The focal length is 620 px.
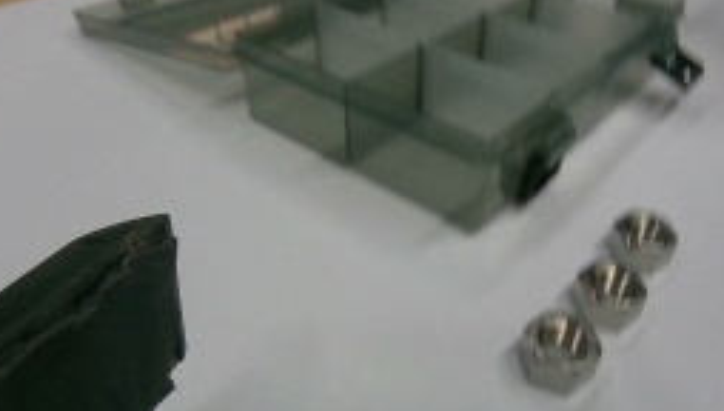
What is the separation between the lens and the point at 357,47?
0.289 m

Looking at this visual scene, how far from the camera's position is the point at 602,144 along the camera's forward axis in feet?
0.910

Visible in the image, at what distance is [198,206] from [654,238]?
171 millimetres

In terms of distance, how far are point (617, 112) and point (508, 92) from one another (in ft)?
0.287

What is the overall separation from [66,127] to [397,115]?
0.518 ft

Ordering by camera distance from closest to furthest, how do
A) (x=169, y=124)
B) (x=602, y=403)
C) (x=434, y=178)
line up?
(x=602, y=403), (x=434, y=178), (x=169, y=124)

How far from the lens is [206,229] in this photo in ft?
0.764

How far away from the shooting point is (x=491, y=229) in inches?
9.10

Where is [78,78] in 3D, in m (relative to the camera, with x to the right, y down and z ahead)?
(-0.139, -0.063, 0.323)

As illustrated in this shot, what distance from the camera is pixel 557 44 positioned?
0.894ft

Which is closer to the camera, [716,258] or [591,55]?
[716,258]

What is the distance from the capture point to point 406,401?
175 millimetres

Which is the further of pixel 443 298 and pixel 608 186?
pixel 608 186

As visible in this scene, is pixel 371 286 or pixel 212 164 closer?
pixel 371 286

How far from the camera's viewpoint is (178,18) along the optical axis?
0.374 metres

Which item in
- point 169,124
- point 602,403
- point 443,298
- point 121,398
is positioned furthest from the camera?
point 169,124

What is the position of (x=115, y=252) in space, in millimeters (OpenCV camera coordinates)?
(-29, 6, 77)

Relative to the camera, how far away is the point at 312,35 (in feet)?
0.991

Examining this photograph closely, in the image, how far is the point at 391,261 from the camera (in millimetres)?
219

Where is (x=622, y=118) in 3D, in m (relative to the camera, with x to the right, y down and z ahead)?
(0.128, -0.043, 0.294)

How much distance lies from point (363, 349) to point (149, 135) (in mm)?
152

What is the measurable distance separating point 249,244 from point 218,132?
0.077 metres

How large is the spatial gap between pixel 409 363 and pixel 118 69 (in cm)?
23.1
